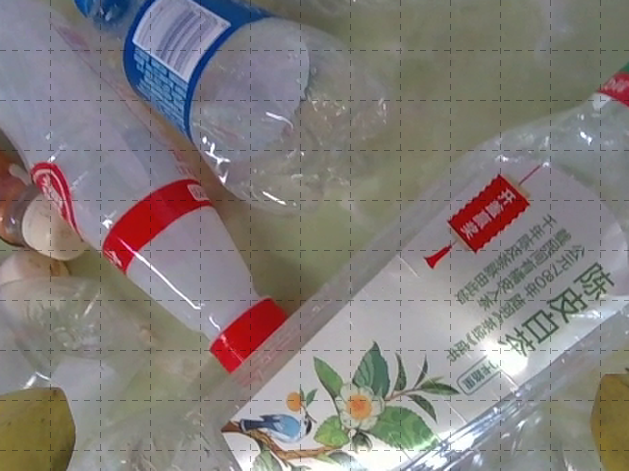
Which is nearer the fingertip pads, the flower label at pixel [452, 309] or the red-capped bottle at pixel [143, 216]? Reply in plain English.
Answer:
Looks like the flower label.
